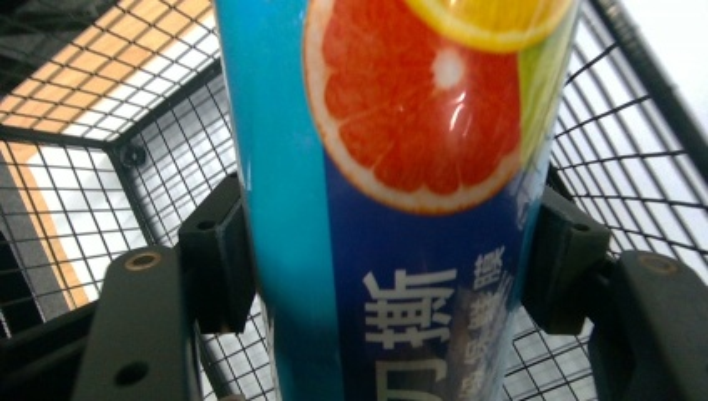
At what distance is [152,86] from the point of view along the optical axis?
0.20m

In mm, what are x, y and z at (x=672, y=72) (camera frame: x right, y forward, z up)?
(133, 149, 53)

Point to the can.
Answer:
(393, 167)

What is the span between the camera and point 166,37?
198 millimetres

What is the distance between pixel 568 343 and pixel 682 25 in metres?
0.14

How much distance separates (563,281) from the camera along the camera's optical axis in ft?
0.25

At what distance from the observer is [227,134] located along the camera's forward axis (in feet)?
0.65

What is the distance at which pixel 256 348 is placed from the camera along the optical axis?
7.93 inches

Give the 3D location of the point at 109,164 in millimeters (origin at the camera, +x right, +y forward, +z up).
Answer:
(-147, 218, 21)

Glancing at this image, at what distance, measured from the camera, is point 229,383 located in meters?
0.20

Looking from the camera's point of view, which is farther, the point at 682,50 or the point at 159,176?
the point at 159,176

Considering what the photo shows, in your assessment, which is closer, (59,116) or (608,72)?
(608,72)

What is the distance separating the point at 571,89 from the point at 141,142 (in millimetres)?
229

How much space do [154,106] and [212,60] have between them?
0.05 metres

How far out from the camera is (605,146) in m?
0.15

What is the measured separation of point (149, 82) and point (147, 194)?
0.07 metres

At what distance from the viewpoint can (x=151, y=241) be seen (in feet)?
0.70

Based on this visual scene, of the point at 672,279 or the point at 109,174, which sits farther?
the point at 109,174
